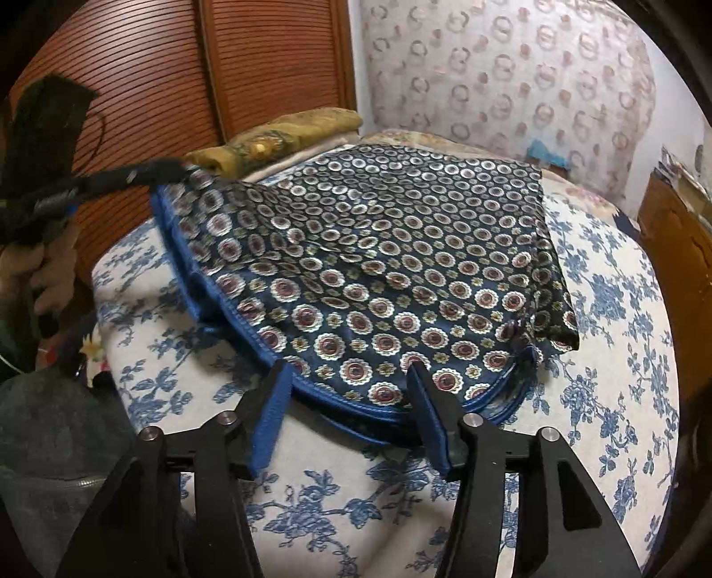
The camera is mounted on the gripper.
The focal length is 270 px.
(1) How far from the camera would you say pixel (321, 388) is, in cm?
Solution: 13.0
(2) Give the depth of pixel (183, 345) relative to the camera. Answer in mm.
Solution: 174
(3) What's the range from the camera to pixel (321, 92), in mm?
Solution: 1024
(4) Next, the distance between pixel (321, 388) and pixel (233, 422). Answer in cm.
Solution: 6.3
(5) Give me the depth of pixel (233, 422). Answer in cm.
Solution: 7.2
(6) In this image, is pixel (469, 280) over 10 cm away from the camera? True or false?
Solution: True
